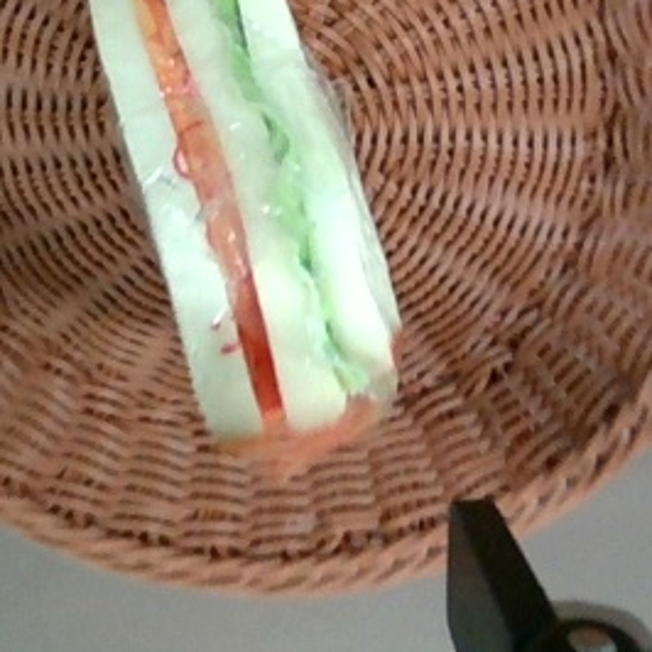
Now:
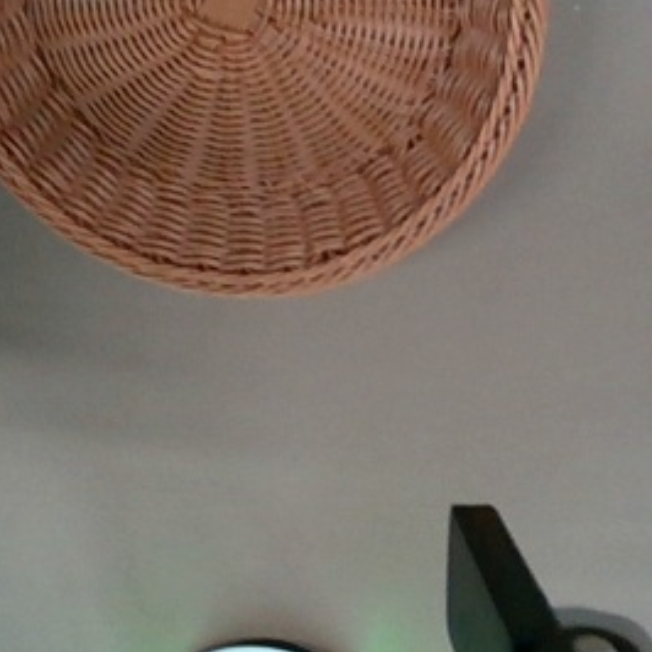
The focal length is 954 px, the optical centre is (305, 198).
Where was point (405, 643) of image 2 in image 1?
out of view
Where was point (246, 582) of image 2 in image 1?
out of view
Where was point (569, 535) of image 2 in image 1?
out of view
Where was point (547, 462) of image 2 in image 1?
out of view
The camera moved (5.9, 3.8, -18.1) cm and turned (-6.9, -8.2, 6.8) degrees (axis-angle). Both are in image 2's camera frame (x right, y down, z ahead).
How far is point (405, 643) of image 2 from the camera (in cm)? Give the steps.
Same point in image 1: out of view, so can't triangulate
Estimated depth: about 68.1 cm
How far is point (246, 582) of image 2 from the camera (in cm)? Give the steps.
Same point in image 1: out of view, so can't triangulate
Estimated depth: about 67.3 cm
